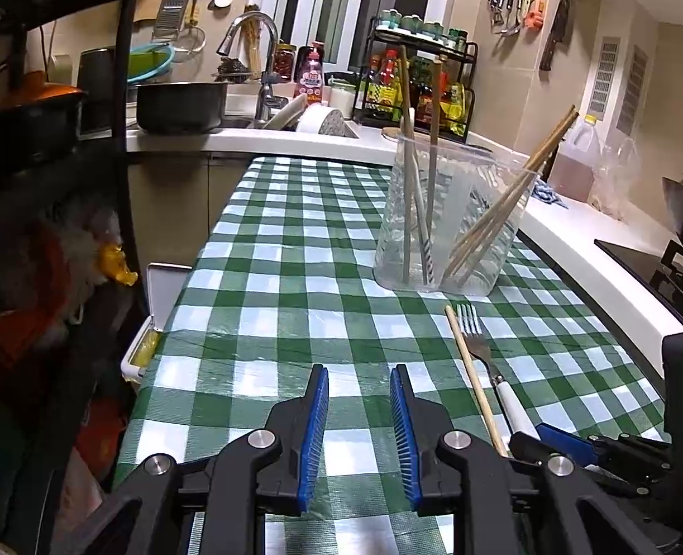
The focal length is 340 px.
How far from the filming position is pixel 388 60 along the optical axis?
0.991m

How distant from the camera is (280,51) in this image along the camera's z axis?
1.055 meters

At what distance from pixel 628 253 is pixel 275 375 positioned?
0.606m

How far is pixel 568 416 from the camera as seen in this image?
0.223 m

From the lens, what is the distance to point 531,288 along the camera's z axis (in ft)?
1.311

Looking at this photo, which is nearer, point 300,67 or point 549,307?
point 549,307

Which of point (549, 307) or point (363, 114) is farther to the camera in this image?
point (363, 114)

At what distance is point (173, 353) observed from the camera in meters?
0.230

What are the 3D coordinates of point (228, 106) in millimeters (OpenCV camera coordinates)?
(-412, -611, 1077)

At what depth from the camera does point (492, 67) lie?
933 mm

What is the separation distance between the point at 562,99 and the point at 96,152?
1.257 meters

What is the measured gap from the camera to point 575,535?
1.59 inches

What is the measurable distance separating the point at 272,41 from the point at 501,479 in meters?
1.201

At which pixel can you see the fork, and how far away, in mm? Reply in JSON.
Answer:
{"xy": [495, 371], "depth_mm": 260}

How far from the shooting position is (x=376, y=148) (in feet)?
2.445

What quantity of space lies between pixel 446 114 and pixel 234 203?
93.2 cm

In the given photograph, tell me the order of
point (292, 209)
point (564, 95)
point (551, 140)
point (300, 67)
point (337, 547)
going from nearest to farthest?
point (337, 547) < point (551, 140) < point (292, 209) < point (564, 95) < point (300, 67)

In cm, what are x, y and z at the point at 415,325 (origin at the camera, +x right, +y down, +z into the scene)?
(6.6, 4.3, 30.1)
